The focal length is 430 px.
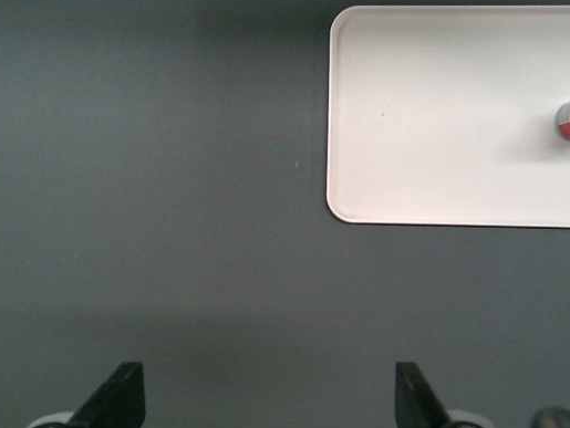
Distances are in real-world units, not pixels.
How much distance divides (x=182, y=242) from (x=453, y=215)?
34.9 centimetres

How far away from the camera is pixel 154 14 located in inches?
21.59

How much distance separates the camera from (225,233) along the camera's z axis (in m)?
0.555

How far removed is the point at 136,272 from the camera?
0.565 m

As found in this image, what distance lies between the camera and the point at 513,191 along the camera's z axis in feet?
1.726

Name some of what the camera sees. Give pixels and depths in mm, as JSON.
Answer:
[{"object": "tray", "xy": [453, 122], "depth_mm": 528}]

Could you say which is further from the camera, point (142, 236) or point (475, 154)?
point (142, 236)

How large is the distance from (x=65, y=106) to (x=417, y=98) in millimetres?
453

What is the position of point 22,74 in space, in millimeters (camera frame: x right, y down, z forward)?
(-344, -183, 564)

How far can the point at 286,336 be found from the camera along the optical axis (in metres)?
0.555

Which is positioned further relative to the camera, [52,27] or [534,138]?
[52,27]

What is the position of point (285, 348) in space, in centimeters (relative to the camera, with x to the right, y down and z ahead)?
(0.0, 17.7, 55.5)

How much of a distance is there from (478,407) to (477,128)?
0.358m

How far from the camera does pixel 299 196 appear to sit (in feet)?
1.791

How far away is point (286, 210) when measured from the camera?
1.797ft

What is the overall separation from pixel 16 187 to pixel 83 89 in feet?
0.527

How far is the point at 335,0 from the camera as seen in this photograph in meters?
0.532

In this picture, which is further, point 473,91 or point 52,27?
point 52,27
